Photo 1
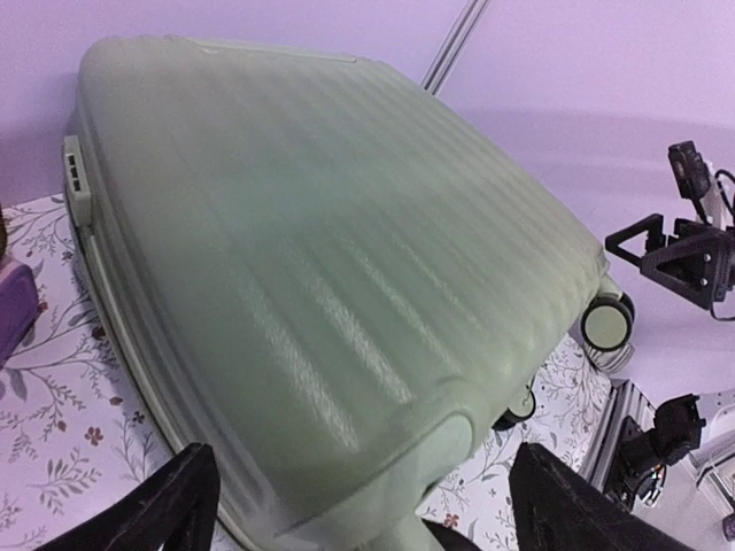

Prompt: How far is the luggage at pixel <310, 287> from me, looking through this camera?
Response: Close to 15 cm.

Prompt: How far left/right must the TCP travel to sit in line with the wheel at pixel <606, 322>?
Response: Close to 24 cm right.

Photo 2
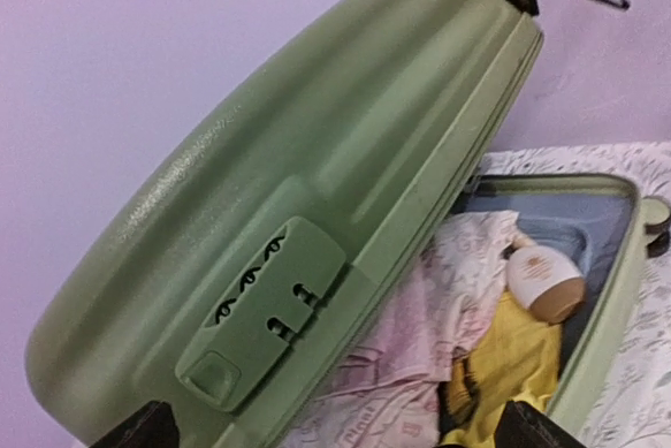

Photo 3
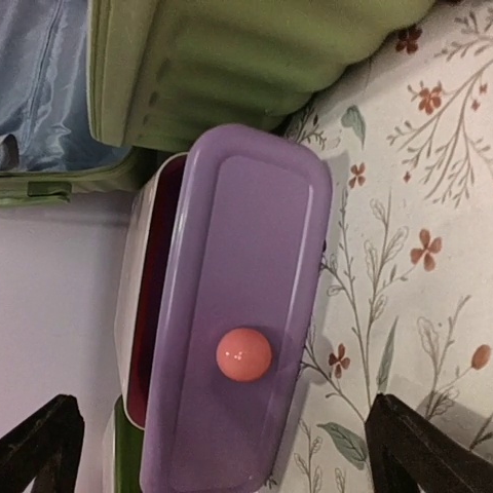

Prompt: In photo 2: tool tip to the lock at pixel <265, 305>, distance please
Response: 6 cm away.

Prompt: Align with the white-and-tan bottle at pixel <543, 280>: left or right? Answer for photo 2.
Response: Right, I think.

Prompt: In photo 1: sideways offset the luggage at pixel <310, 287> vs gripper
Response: Should be 2 cm left.

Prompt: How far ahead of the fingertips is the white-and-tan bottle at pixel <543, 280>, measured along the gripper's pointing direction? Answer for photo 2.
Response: That'd be 19 cm.

